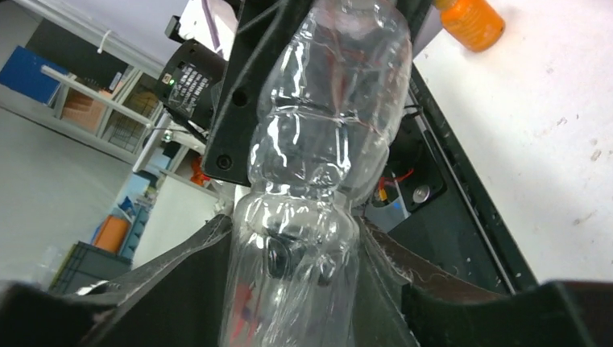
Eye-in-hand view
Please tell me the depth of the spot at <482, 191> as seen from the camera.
roughly 44.5 cm

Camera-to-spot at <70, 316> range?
roughly 4.0 cm

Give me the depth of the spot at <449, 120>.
roughly 55.6 cm

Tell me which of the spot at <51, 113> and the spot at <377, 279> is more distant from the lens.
the spot at <51, 113>

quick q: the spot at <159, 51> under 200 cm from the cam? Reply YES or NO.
YES

